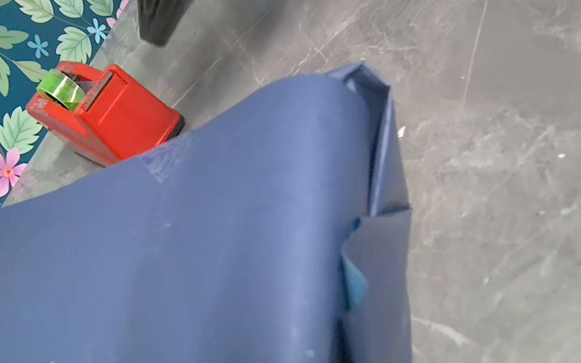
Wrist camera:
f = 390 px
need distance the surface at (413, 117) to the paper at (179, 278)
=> about 5.6 inches
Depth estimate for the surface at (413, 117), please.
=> about 7.8 inches
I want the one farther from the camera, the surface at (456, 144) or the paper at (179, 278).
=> the surface at (456, 144)
